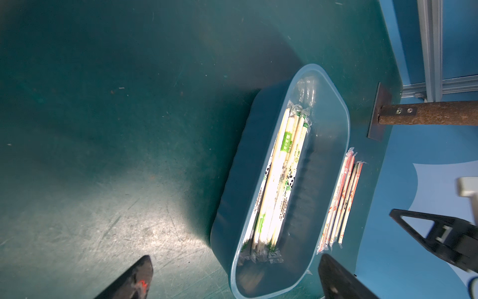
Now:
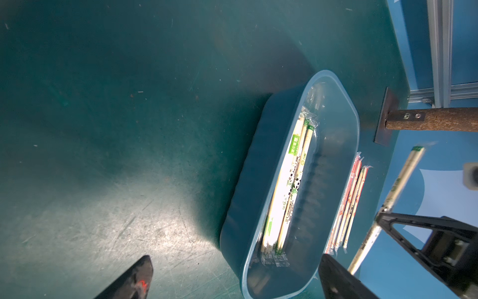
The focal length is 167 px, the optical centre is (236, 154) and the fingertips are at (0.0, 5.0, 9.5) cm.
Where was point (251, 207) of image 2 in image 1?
[239, 205]
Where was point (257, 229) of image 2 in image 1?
[245, 227]
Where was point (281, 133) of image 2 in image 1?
[269, 128]
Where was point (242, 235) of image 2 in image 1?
[231, 234]
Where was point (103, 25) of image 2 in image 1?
[79, 19]
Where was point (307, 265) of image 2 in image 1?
[301, 261]
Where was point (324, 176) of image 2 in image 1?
[316, 172]
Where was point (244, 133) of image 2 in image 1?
[233, 129]
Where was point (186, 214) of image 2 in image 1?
[175, 212]
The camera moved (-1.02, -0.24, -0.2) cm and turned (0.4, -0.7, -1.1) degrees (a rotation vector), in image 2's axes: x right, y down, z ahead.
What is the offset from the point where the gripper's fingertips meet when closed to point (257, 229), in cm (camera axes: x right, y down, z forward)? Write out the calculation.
Match in image 1: (245, 227)
Lens distortion: small
Corrected for the turn = (245, 227) rotated by (-0.4, 0.7, 1.1) degrees = (246, 229)
Disparity in x = 246 - 257 = -11 px
Pixels from centre = 246 - 236 = 10 px
Depth = (focal length * move right - pixels from centre * move ahead) / disparity = (167 * (-1.02) - 10 * (-0.2)) / (-11) = (-170.34 - (-2)) / (-11) = -168.34 / (-11) = 15.3 cm
Right of the camera ~ 1.9 cm
Down from the camera ~ 6.4 cm
From the fingertips = (right, down, depth) - fingertips = (1.9, 6.4, 15.3) - (0.0, 5.0, 9.5) = (1.9, 1.4, 5.8) cm
Between the fingers? no
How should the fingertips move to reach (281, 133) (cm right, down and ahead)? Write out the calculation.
Match in image 1: (269, 128)
Lens distortion: small
Corrected for the turn = (269, 128) rotated by (-0.4, 0.7, 1.1) degrees = (272, 130)
Disparity in x = 272 - 281 = -9 px, too small to triangulate
Estimated depth ~ 16.1 cm
Right of the camera = (x - centre x) * depth / focal length = (281 - 236) * 16.1 / 167 = 4.3 cm
Down from the camera = (y - centre y) * depth / focal length = (133 - 154) * 16.1 / 167 = -2.0 cm
From the fingertips = (right, down, depth) - fingertips = (4.3, -2.0, 16.1) - (0.0, 5.0, 9.5) = (4.3, -7.0, 6.6) cm
Between the fingers? no
